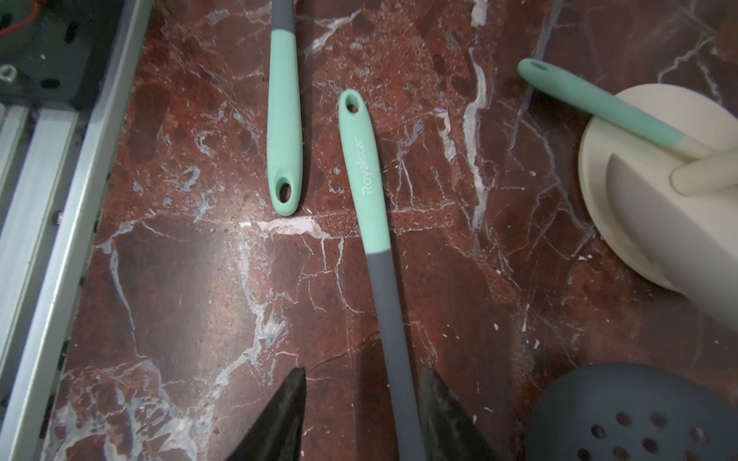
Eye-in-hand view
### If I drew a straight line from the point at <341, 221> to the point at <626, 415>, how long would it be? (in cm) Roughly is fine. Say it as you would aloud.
Seventeen centimetres.

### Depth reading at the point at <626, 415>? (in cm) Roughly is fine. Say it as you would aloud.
Twelve centimetres.

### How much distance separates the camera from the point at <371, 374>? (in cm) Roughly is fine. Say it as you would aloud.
Fifteen centimetres.

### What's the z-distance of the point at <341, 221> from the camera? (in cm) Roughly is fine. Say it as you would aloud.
Sixteen centimetres.

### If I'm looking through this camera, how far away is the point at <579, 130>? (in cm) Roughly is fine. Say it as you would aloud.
Eighteen centimetres.

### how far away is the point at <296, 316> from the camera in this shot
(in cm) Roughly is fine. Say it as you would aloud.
Fifteen centimetres.

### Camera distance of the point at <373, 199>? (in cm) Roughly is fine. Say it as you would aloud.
Fifteen centimetres.

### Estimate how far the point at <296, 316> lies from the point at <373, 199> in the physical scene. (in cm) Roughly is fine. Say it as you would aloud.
Eight centimetres.

